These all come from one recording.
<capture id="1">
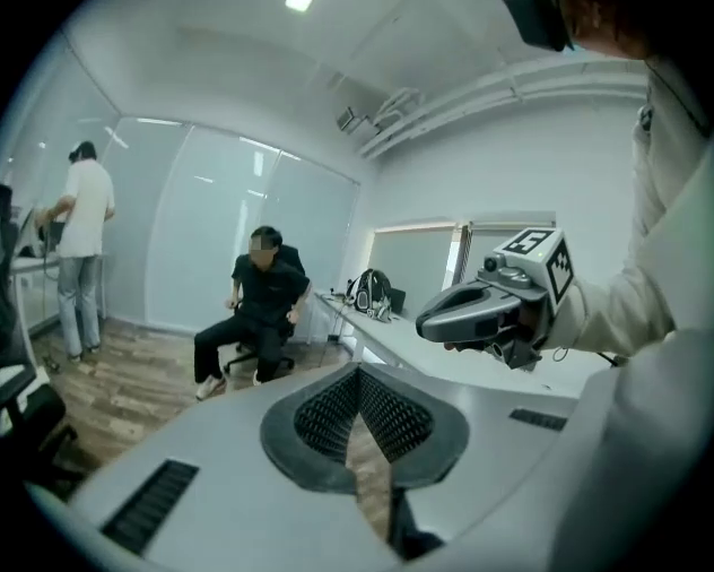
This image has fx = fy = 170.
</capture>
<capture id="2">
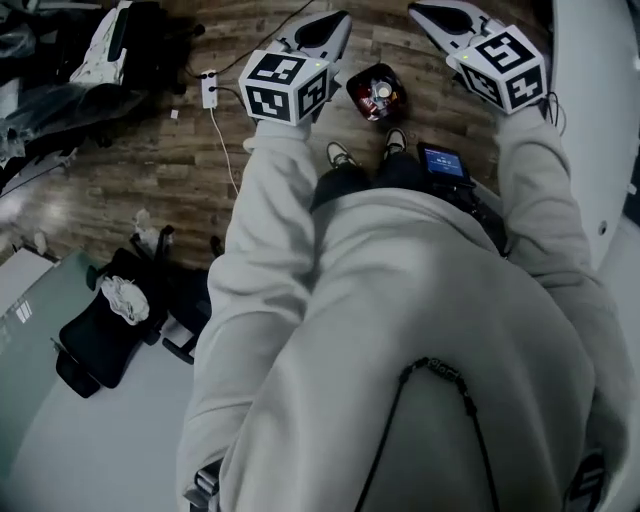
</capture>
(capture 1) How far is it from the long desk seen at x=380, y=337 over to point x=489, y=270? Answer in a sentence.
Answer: They're about 86.1cm apart.
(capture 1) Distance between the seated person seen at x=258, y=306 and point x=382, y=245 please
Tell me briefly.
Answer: Roughly 162.8cm in a straight line.
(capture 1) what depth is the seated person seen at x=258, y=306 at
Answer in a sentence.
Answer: The camera is 117.9cm from the seated person seen at x=258, y=306.
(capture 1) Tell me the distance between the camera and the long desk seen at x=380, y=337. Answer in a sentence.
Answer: That's 98.5cm.
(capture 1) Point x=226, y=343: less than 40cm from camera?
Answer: nope
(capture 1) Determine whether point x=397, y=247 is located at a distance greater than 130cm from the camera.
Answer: yep
